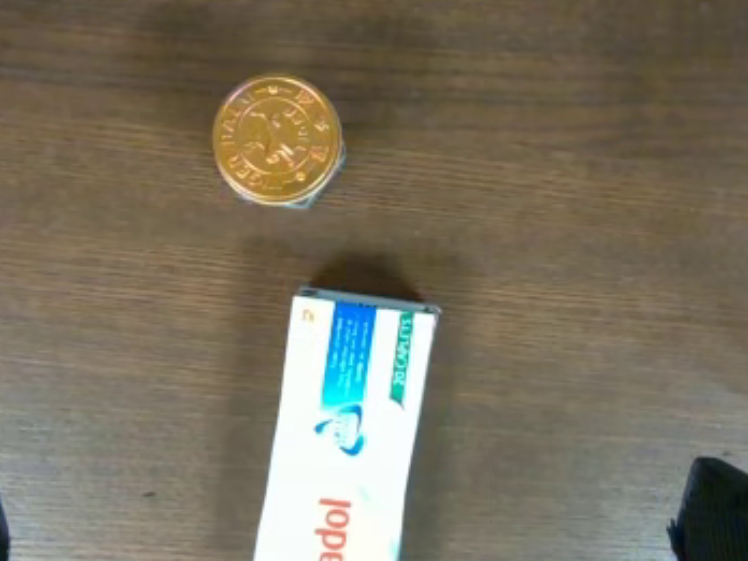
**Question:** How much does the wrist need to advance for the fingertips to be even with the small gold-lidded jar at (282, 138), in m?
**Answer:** Approx. 0.14 metres.

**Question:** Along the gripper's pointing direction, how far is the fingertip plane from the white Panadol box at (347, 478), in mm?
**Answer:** Around 104 millimetres to go.

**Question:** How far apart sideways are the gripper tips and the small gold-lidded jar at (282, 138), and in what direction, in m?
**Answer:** For the small gold-lidded jar at (282, 138): 0.02 metres to the left.

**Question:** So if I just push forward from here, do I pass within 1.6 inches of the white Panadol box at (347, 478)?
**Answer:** No

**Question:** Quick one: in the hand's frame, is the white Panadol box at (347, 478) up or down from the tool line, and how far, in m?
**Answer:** The gripper's vertical error to the white Panadol box at (347, 478), expressed in its own frame, is 0.10 metres down.

